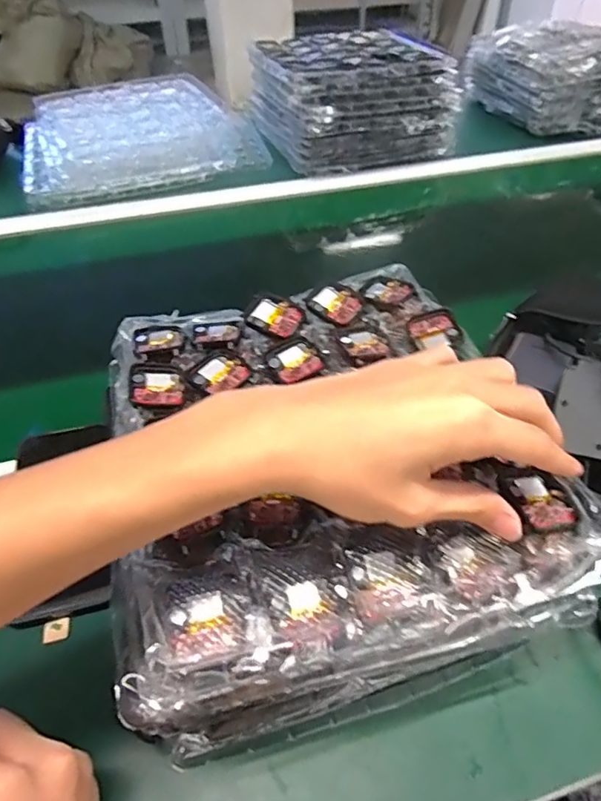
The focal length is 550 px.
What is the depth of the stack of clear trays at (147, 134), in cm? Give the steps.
Edges: (21, 173), (260, 134)
True size ≈ 39.4 cm
Size in pixels = √((260 - 21)² + (173 - 134)²) = 242 px
Distance = focal length · true size / size in pixels = 550 · 39.4 / 242 = 89.5 cm
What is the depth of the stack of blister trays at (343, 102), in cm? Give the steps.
Edges: (250, 99), (463, 99)
True size ≈ 35.7 cm
Size in pixels = 463 - 250 = 213 px
Distance = focal length · true size / size in pixels = 550 · 35.7 / 213 = 92.2 cm
